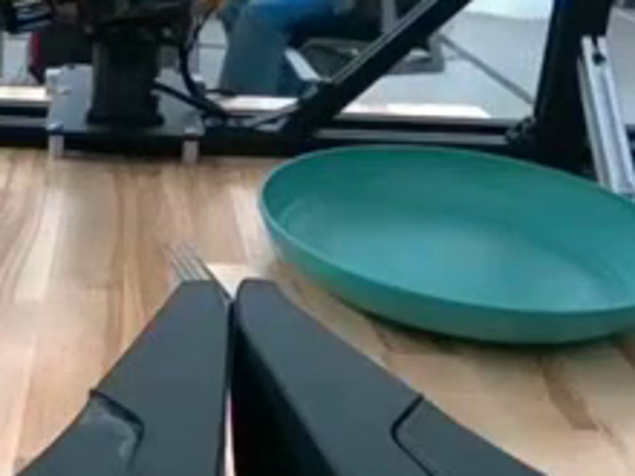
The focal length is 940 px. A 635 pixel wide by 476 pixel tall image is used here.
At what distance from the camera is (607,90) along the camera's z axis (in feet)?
2.520

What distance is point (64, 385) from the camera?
43.3cm

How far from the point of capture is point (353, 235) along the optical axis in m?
0.637

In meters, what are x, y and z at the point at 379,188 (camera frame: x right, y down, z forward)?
(0.042, -0.036, 0.686)

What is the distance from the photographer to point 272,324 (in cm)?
9.3

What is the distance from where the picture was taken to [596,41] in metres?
0.775

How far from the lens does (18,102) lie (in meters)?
0.778

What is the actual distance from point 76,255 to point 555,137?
0.429 m

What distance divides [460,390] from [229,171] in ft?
1.007

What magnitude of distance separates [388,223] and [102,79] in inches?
10.04

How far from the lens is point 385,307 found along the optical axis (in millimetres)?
514

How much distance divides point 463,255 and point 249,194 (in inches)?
6.19

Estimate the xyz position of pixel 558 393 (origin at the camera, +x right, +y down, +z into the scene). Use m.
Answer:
(0.114, 0.075, 0.488)

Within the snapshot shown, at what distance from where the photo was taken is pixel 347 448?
0.229 ft

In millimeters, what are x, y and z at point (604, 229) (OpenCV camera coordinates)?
(183, -7, 646)

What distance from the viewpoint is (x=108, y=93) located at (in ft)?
2.398
